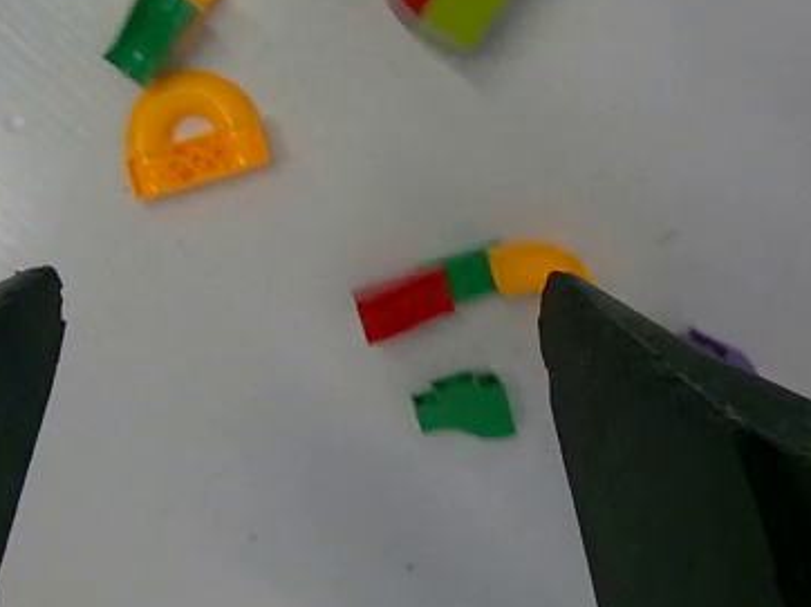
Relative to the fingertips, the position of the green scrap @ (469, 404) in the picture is lower.
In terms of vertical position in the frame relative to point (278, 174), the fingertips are further down.
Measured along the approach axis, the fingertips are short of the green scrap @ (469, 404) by 5.3 cm.
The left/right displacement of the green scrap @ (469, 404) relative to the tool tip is 5.2 cm right.
